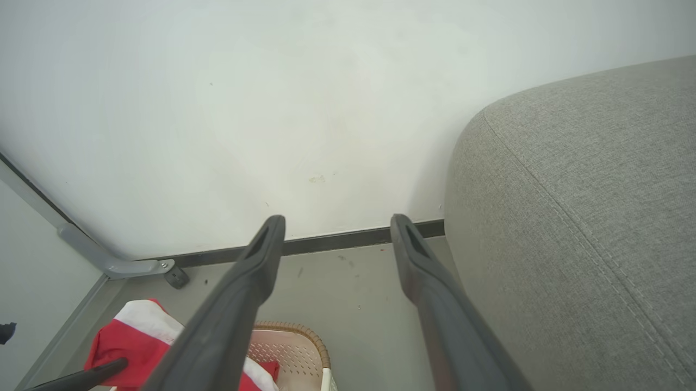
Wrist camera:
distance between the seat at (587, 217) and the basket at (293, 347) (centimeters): 39.2
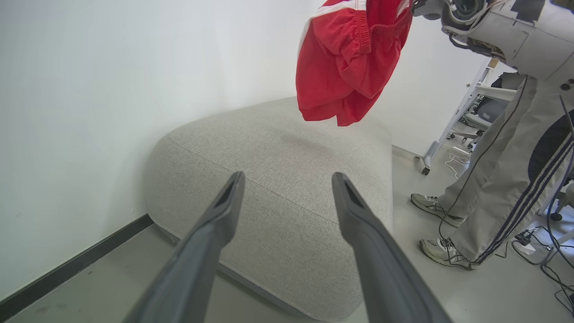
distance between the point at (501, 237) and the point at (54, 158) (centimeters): 117.2
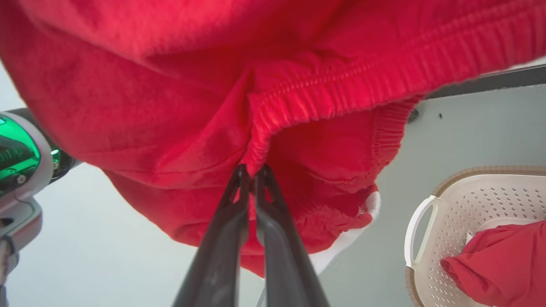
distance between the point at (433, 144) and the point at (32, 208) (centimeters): 74.5
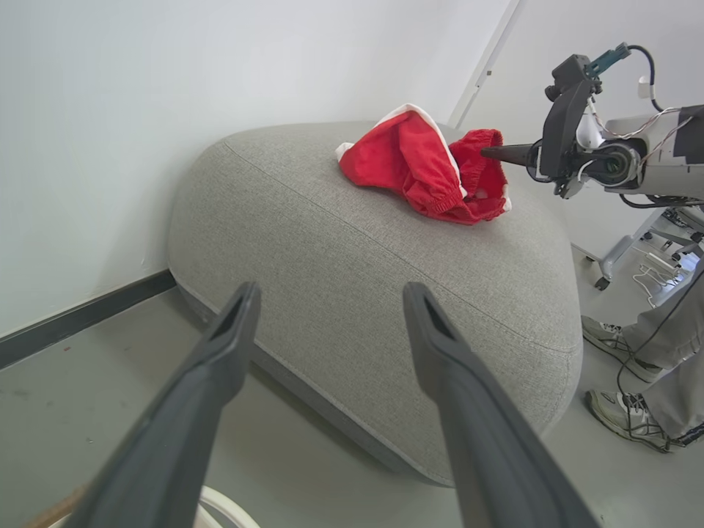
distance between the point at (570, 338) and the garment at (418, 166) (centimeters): 25.5
